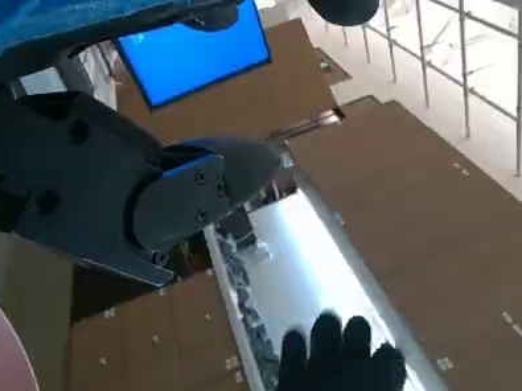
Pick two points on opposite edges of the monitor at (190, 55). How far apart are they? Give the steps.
Physical size ≈ 36.8 cm
Edges: (132, 74), (263, 32)
Apparent size = √((263 − 132)² + (74 − 32)²) = 138 px
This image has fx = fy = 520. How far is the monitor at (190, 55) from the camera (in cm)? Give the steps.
Distance = focal length × physical size ÷ apparent size = 520 × 36.8 ÷ 138 = 138.7 cm
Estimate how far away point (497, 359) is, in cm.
214.9
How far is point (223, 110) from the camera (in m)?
3.36
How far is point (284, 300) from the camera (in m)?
2.89
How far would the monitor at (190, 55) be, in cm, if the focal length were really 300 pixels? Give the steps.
Distance = focal length × physical size ÷ apparent size = 300 × 36.8 ÷ 138 = 80.0 cm
